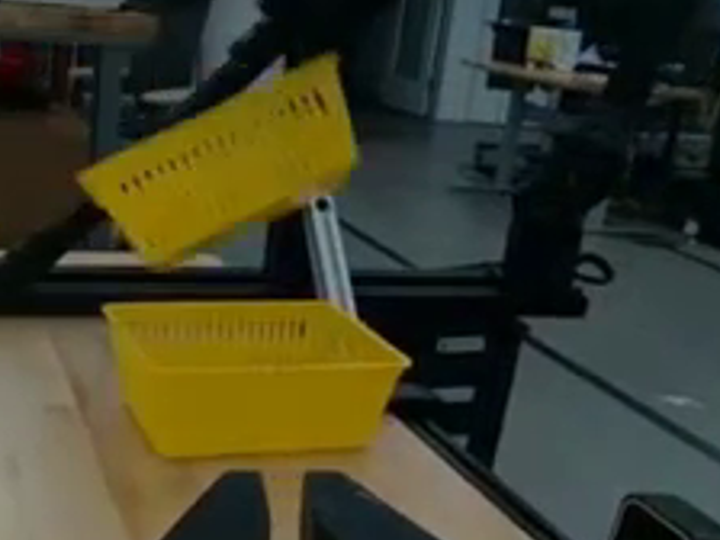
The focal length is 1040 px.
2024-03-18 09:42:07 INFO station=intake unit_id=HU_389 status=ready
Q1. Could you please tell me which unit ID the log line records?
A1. HU_389

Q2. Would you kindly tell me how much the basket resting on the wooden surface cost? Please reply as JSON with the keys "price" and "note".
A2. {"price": null, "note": "The photo does not show what the basket cost, so I can't tell."}

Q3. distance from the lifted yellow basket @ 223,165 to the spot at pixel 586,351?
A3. 9.5 ft

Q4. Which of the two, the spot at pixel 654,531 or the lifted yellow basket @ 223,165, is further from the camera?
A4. the lifted yellow basket @ 223,165

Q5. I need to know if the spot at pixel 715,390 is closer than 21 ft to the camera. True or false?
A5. true

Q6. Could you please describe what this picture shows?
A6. A yellow basket sits on a wooden work surface while a second yellow basket is tilted in the air above it, with dark gripper tips at the bottom edge and a room with a grey floor behind.

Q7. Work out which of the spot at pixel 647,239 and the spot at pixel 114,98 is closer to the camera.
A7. the spot at pixel 114,98

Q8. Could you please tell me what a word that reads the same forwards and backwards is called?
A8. It is called a palindrome.

